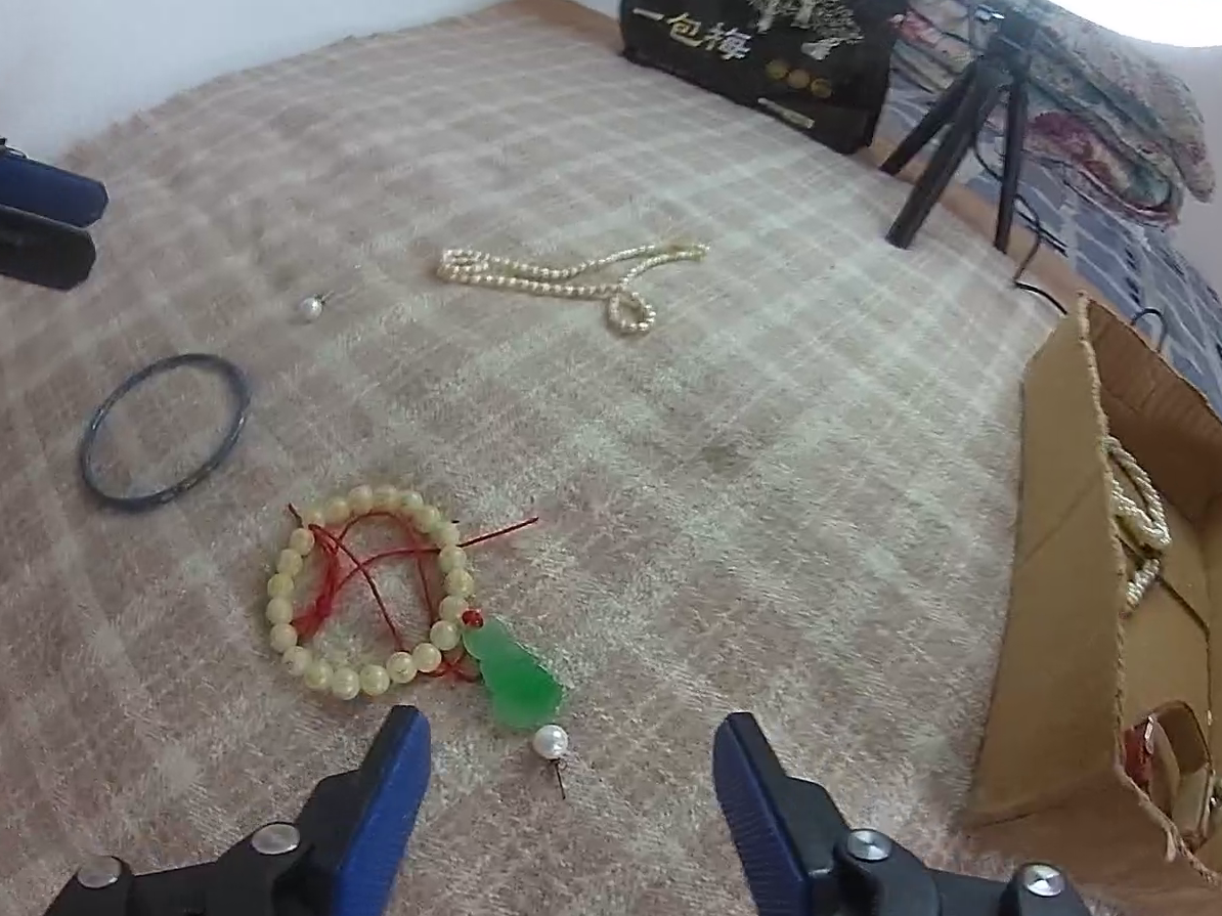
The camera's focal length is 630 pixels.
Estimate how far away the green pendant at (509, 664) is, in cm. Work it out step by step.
Actual span ≈ 3.2 cm
Endpoints: (487, 620), (541, 727)
Apparent span = √((541 - 487)² + (727 - 620)²) = 120 px
Distance = focal length × actual span / apparent span = 630 × 3.2 / 120 = 16.8 cm
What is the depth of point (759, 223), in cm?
29.1
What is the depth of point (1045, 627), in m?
0.15
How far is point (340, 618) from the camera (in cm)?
16.3
